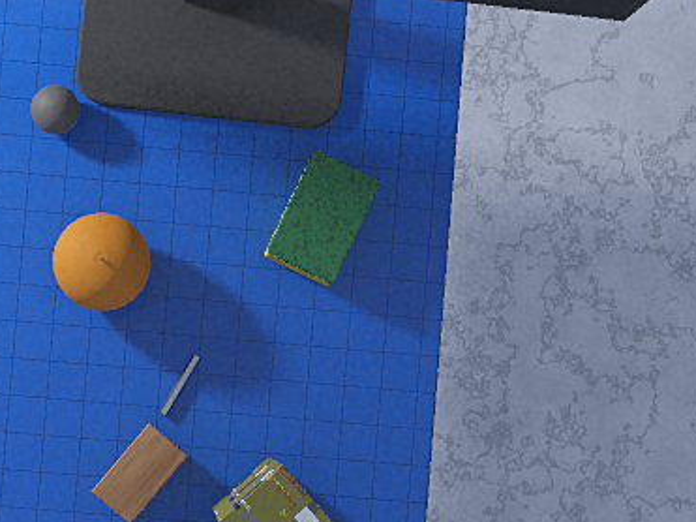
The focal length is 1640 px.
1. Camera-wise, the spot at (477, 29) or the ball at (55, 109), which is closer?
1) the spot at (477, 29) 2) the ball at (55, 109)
2
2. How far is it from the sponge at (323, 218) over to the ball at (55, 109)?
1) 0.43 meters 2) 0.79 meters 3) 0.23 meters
3
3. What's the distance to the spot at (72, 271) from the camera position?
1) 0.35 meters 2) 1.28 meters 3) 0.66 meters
2
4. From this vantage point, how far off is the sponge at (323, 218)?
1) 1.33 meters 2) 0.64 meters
1
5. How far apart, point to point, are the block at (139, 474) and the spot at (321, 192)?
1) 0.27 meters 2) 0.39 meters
1
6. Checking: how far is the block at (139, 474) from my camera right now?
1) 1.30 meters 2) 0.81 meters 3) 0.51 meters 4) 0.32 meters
1
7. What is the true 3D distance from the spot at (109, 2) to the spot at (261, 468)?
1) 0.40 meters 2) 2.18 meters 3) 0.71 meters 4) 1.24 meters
1
